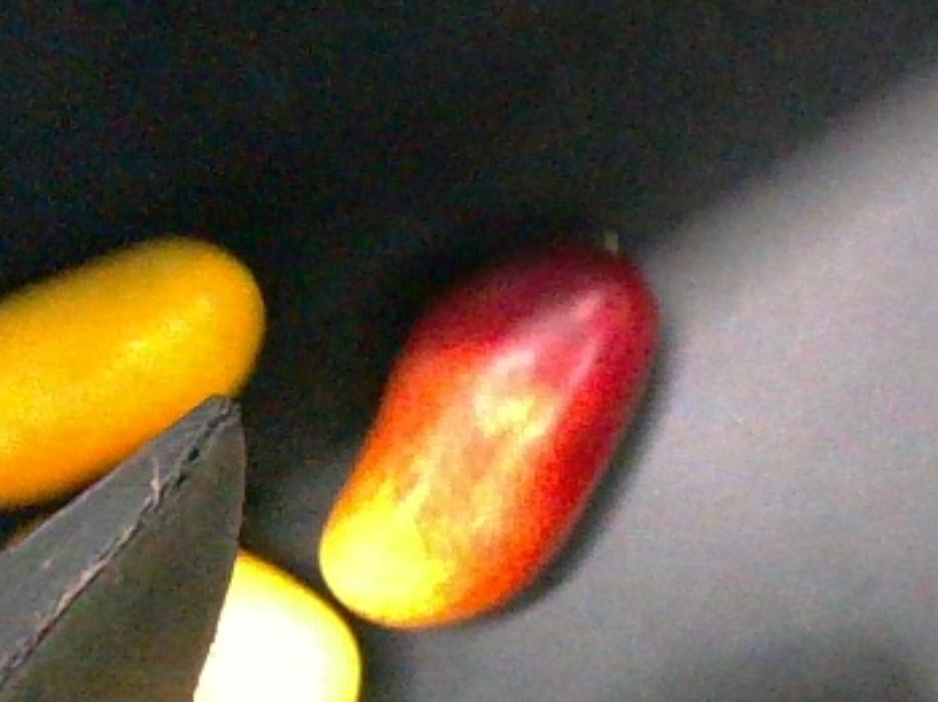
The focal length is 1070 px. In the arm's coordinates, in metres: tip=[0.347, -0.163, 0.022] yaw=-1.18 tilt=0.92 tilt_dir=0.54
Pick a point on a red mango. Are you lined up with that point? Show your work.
Red mango: pixel (493, 437)
Spot straight below the gripper: (769, 571)
Error right in the image ≈ -0.066 m
Error up in the image ≈ 0.031 m
Image right, in the arm's axes = (cos(yaw), sin(yaw)) = (cos(-1.18), sin(-1.18)) = (0.381, -0.925)
Image up, in the arm's axes = (-sin(yaw), cos(yaw)) = (0.925, 0.381)
Move = error right · image right + error up · image up = -0.066 · (0.381, -0.925) + 0.031 · (0.925, 0.381) = (0.004, 0.073) m
Goal = tip + move = (0.347, -0.163) + (0.004, 0.073) = (0.351, -0.090) m
Length of the move = √(0.004² + 0.073²) = 0.073 m
Lined up (within 0.02 m)? 0.073 ≥ 0.02, so no
